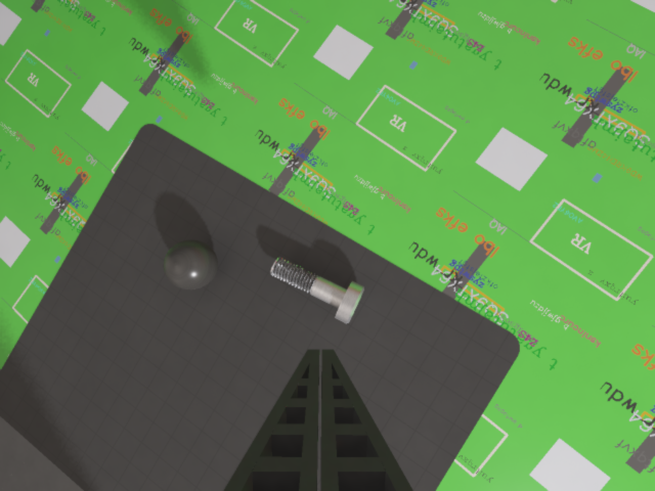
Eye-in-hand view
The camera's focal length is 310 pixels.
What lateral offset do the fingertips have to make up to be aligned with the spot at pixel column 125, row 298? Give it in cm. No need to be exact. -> 18 left
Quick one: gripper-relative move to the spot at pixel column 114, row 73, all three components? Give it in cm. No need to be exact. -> 20 left, 17 up, 22 forward
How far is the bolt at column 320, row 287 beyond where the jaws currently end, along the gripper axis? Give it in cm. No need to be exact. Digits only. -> 11
